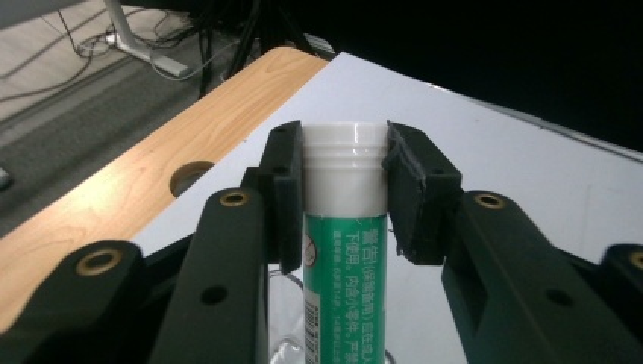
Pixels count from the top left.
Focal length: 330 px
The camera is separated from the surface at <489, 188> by 298 millimeters.
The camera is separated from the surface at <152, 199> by 293 millimeters.
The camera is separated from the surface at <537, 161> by 324 millimeters.
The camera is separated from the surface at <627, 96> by 506 millimeters.
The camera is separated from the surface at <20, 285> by 240 millimeters.
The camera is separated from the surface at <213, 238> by 63 millimeters.
